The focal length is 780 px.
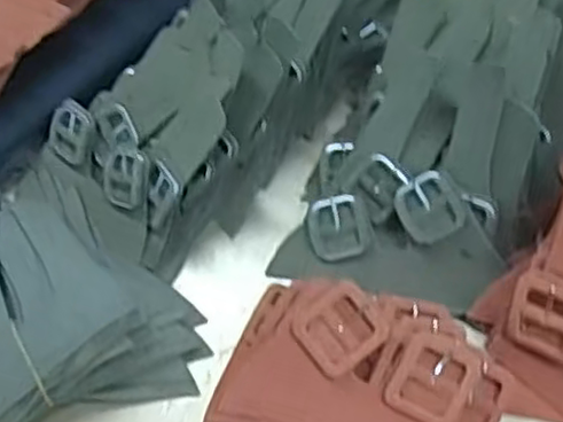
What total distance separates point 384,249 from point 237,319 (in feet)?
0.399

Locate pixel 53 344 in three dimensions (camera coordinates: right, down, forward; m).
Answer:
(-0.160, 0.093, 0.546)

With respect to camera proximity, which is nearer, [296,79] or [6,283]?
[6,283]

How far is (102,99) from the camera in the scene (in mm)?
640

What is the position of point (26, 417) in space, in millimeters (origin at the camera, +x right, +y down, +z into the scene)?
(-173, 141, 532)

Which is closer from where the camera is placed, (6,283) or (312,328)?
(312,328)

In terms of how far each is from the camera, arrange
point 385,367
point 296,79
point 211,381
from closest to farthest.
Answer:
point 385,367 < point 211,381 < point 296,79

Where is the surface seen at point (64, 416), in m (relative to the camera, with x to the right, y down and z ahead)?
(-0.152, 0.144, 0.549)

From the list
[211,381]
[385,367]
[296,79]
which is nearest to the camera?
[385,367]

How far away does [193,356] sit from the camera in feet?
1.877

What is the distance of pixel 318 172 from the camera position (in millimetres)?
629

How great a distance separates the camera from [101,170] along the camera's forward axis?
63.1 centimetres

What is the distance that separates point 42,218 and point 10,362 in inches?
4.87

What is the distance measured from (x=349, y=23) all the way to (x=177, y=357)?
0.321 metres

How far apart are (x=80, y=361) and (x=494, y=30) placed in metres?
0.386

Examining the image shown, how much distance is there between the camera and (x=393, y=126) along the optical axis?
0.583 meters

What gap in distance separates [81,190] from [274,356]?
227 millimetres

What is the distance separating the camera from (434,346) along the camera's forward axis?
0.490 meters

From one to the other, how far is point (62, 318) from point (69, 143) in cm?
15.5

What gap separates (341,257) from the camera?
1.923ft

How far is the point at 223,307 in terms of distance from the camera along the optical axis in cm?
59.5

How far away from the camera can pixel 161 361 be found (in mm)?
559

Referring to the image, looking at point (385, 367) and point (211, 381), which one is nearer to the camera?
point (385, 367)
